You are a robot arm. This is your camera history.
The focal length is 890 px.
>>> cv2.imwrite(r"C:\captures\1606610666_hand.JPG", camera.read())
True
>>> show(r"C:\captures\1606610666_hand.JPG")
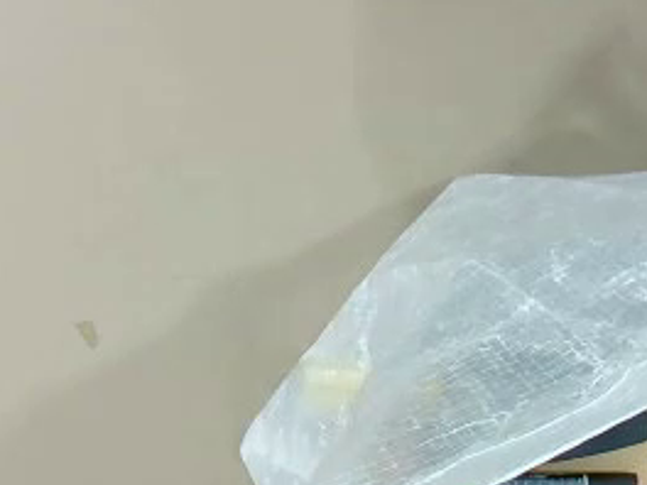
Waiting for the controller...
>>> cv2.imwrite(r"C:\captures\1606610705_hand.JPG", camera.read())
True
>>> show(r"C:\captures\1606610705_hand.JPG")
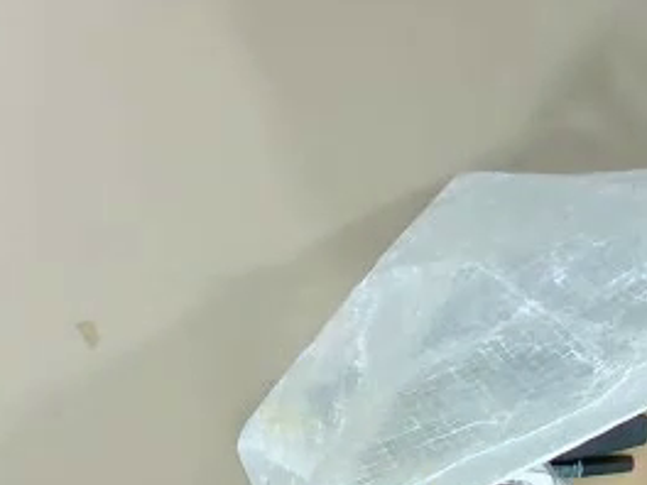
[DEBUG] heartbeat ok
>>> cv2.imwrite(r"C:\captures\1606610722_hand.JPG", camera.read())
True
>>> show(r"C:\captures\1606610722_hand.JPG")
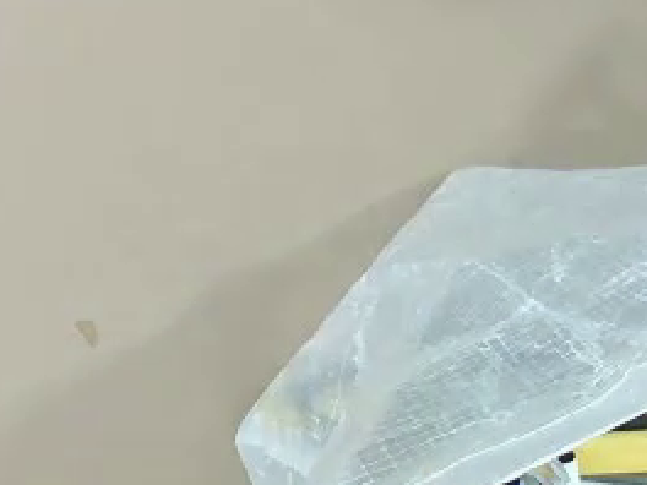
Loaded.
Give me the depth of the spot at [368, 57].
Approximately 42.5 cm
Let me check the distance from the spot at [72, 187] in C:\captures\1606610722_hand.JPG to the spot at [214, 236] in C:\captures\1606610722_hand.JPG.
Approximately 6.9 cm
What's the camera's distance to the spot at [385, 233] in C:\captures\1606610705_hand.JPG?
Approximately 42.9 cm
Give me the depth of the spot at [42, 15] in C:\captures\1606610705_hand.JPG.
Approximately 39.2 cm
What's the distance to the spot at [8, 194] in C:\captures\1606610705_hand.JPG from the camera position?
Approximately 38.3 cm
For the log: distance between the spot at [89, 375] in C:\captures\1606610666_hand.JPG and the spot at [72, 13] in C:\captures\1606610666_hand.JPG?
Approximately 16.8 cm
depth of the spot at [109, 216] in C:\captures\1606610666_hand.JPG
Approximately 39.6 cm
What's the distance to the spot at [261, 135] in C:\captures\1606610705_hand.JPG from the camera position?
Approximately 41.5 cm
